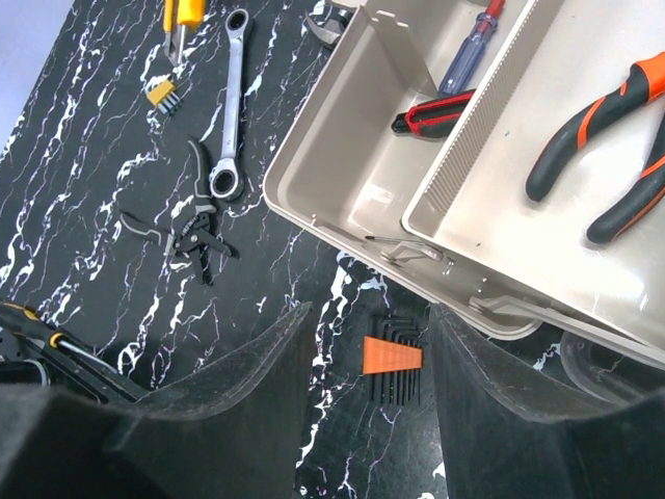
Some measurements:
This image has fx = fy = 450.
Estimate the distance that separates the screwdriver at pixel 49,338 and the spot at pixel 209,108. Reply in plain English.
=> Estimated: 0.32 meters.
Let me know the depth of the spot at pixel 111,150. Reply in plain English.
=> I'd say 0.59 meters.
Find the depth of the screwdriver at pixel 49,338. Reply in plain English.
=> The depth is 0.55 meters.
